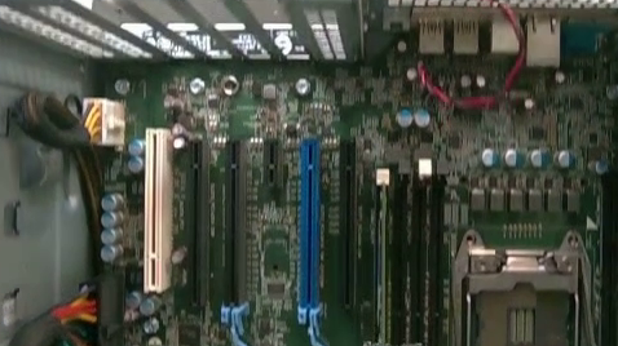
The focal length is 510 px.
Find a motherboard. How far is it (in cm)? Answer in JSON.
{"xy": [317, 212], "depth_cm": 27.3}
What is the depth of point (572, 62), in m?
0.282
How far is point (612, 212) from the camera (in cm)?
27.8
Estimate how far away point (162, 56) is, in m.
0.270
